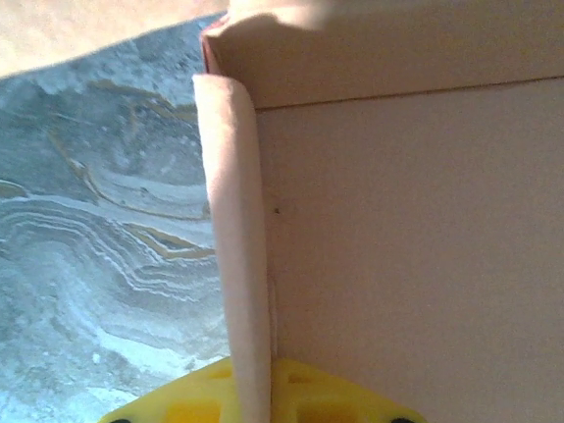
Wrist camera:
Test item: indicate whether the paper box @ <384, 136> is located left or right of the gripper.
right
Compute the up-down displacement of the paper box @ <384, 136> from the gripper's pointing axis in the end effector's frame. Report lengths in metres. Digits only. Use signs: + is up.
0.052
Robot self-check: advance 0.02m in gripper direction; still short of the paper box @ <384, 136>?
Yes.
